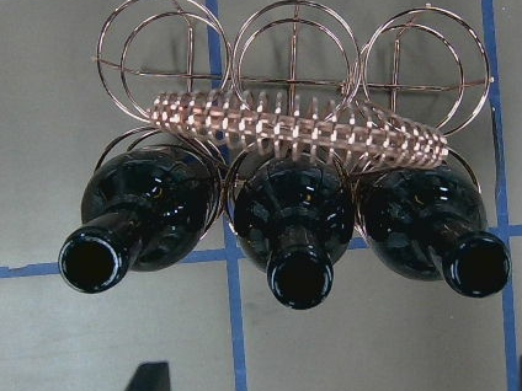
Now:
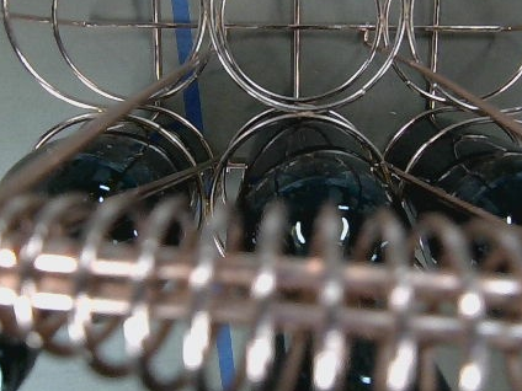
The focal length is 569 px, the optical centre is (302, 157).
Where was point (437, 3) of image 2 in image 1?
[396, 69]
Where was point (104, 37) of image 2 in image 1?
[153, 83]
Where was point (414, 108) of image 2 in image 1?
hidden
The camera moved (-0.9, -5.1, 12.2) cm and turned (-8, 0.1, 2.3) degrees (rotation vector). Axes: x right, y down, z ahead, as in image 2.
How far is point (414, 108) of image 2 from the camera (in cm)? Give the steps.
Same point in image 1: hidden, so can't triangulate
Estimated depth ≈ 36.6 cm
